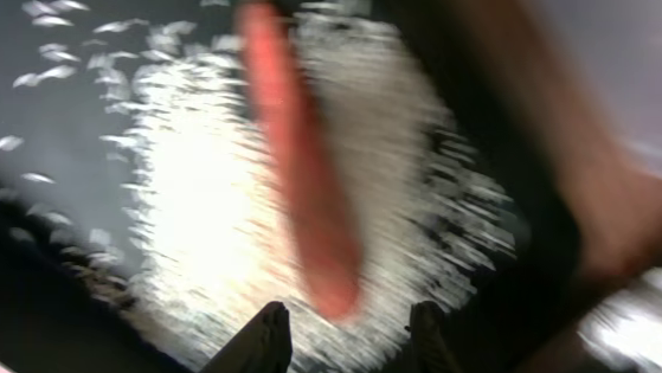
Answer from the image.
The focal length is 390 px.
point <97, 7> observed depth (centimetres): 14.1
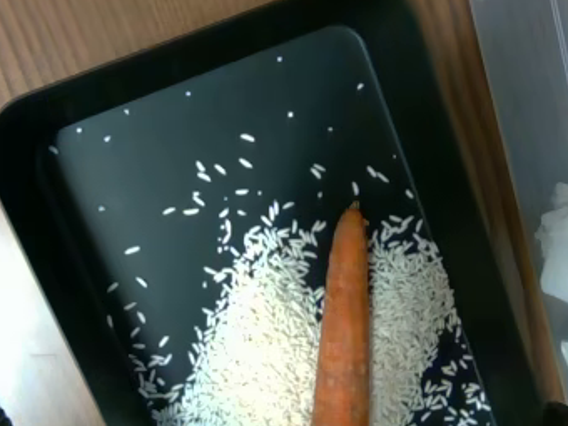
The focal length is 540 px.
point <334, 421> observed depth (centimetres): 25.2
